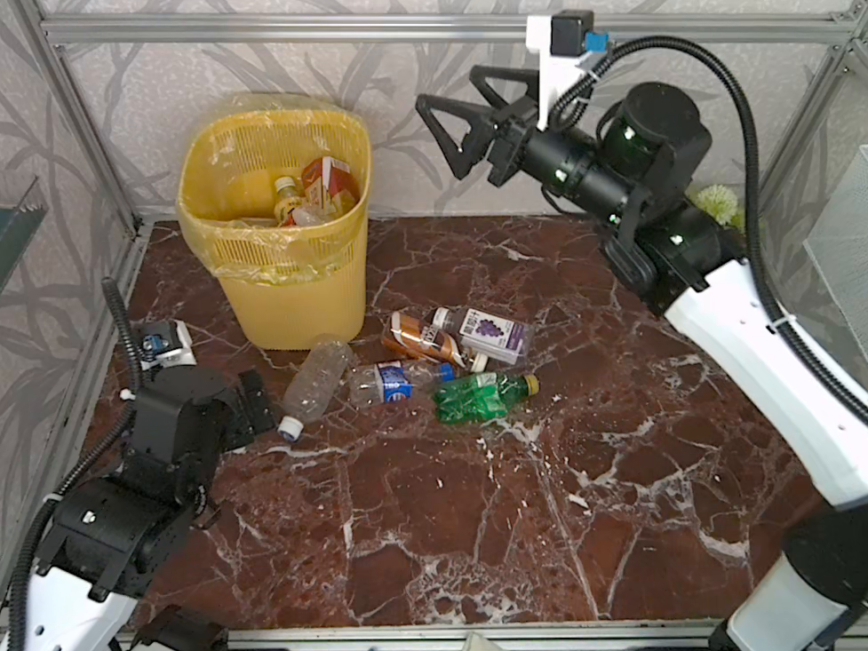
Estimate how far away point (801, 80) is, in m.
1.05
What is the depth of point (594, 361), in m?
1.04
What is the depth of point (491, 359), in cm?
101.7
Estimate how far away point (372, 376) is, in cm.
98.6
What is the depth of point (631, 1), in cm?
95.9
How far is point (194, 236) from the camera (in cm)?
82.1
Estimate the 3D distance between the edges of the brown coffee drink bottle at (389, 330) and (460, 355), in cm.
11.5
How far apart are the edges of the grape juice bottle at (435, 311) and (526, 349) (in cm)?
15.3
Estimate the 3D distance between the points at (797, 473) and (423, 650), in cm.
56.9
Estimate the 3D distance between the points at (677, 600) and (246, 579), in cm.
54.2
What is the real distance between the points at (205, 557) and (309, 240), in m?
0.43
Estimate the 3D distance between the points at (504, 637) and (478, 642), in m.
0.03
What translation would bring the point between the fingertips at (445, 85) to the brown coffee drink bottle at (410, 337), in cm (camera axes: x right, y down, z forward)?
-3.4, 27.0, 39.4
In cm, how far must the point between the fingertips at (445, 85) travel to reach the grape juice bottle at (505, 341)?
50.7
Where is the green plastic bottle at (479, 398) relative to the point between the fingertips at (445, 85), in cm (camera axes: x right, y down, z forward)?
6.7, 35.6, 35.9
